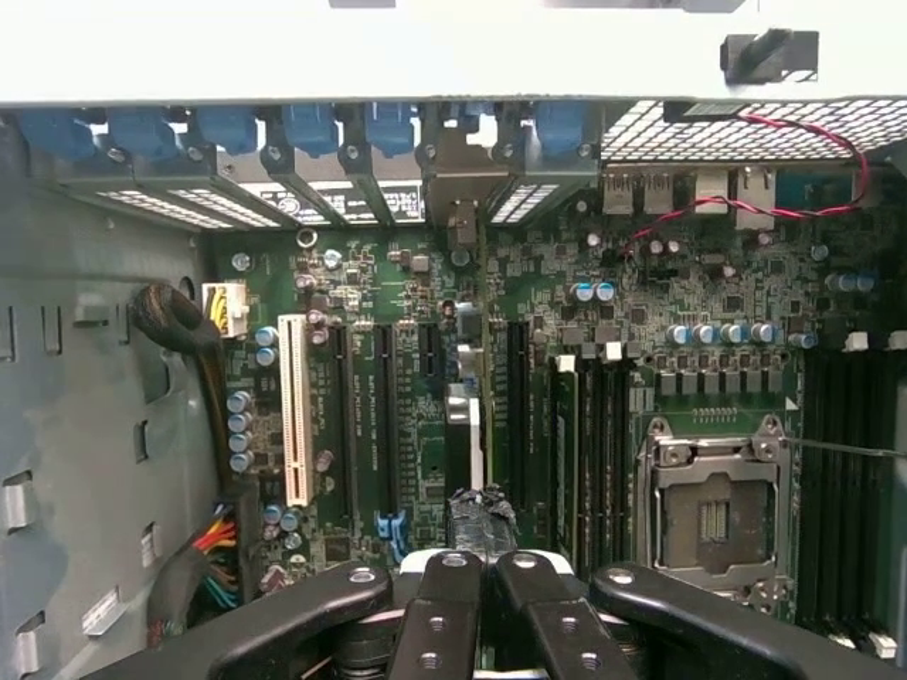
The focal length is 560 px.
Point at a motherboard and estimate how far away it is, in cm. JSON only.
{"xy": [618, 371], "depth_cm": 25.8}
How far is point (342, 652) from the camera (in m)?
0.092
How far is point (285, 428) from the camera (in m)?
0.247
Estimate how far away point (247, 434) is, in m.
0.256
